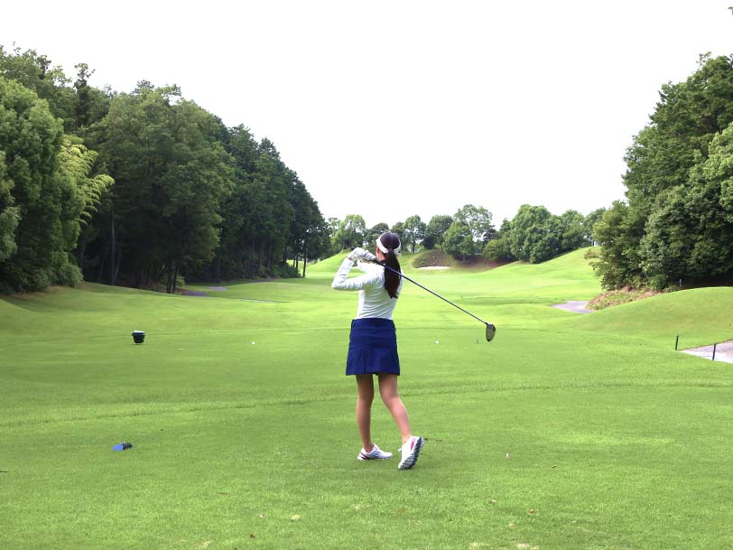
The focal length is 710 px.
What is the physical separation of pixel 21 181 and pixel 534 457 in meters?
42.2

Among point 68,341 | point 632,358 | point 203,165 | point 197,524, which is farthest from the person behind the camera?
point 203,165

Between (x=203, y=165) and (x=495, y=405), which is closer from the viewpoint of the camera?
(x=495, y=405)

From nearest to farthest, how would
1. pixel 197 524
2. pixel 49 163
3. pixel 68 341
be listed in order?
pixel 197 524 < pixel 68 341 < pixel 49 163

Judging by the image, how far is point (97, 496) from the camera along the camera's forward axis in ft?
20.8

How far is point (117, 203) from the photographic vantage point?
64519 mm

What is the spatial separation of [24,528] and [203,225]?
64.2 meters

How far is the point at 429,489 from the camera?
21.3 feet

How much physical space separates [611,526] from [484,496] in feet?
3.84

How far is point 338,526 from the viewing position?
543 centimetres

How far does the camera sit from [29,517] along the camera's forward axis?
5.76 m

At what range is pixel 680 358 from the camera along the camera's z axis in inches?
810

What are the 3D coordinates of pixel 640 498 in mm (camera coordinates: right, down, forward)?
(2409, 1960, 6181)

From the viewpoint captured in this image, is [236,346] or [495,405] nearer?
[495,405]

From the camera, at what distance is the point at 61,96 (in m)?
61.5

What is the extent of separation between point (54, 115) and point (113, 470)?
2388 inches

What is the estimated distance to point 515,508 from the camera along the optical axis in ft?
19.3

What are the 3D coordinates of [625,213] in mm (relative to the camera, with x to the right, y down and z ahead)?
(20356, -4828, 55253)

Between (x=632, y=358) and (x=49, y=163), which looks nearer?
(x=632, y=358)

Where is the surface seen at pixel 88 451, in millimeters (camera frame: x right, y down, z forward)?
(-3330, 2113, 8522)

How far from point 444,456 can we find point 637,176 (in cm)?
6144

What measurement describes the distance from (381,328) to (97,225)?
63.6 meters

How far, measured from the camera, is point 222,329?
34229mm
